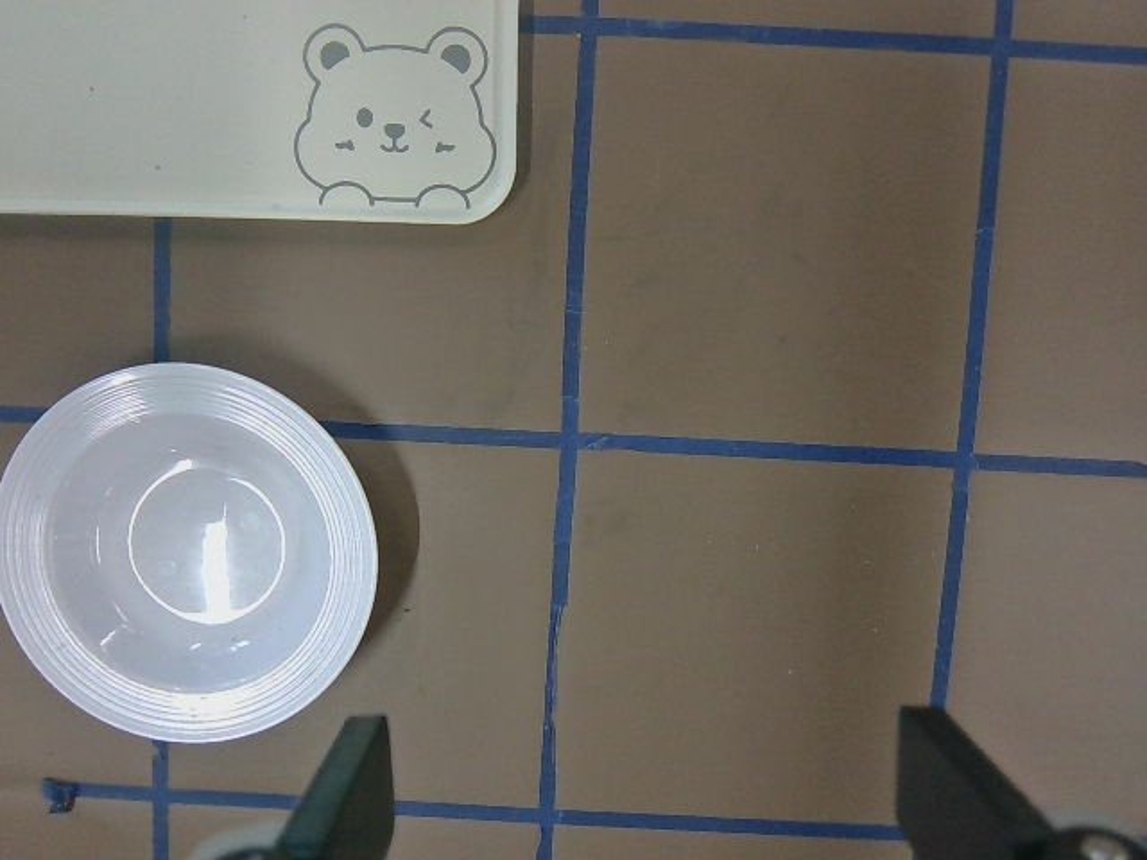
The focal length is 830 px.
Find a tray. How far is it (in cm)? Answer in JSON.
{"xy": [217, 108], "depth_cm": 48.0}
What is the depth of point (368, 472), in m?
0.505
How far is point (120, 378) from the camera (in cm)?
46.8
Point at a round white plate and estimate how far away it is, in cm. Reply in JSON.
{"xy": [189, 550], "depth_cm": 50.5}
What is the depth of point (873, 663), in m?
0.516
